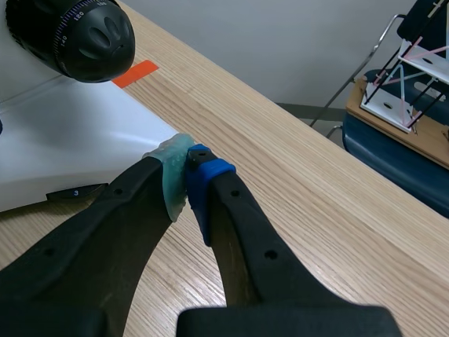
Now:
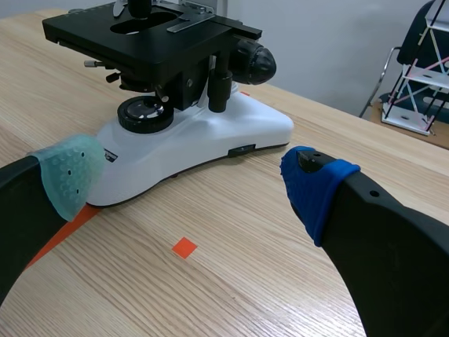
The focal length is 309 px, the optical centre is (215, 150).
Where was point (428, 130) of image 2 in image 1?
[410, 127]
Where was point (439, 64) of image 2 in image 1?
[446, 50]
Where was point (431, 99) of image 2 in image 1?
[424, 86]
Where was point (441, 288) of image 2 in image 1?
on the gripper
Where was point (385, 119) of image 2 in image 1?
[364, 104]
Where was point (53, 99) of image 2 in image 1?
out of view
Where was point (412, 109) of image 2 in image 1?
[399, 97]
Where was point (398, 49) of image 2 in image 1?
[402, 18]
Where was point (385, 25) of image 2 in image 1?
out of view
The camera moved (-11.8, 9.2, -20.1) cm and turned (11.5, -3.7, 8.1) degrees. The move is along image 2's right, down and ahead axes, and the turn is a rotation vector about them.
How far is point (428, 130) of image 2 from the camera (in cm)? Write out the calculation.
Same point in image 1: (410, 127)
Lens distortion: small
With the camera's turn undone = (410, 127) rotated by (-11.5, 3.7, -8.1) degrees = (437, 159)
Parallax in y = 159 - 130 = 29 px
Pixels from centre = 159 - 150 = 9 px
Depth = (focal length * move down - pixels from centre * move ahead) / parallax = (309 * 9.2 - 9 * (-20.1)) / 29 = (2842.8 - (-180.9)) / 29 = 3023.7 / 29 = 104.3 cm
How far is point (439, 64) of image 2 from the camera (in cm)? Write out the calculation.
Same point in image 1: (446, 50)
Lens distortion: too large to triangulate
Depth by eye ≈ 100.5 cm
